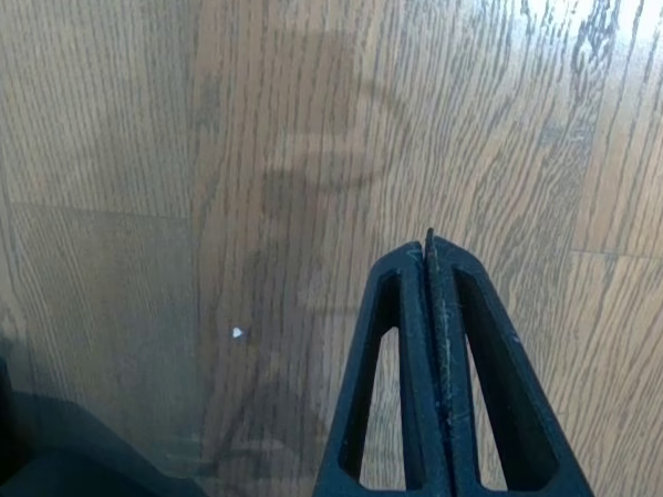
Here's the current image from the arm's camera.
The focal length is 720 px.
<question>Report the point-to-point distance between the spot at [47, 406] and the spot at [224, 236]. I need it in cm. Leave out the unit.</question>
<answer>20.6</answer>
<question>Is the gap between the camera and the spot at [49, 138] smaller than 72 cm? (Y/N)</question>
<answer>Y</answer>
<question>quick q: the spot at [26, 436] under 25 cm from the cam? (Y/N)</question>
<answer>N</answer>
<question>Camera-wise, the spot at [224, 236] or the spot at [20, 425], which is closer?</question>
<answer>spot at [224, 236]</answer>
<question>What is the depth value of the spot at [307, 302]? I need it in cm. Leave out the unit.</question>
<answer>48.8</answer>
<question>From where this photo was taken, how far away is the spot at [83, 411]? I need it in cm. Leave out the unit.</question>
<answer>54.3</answer>
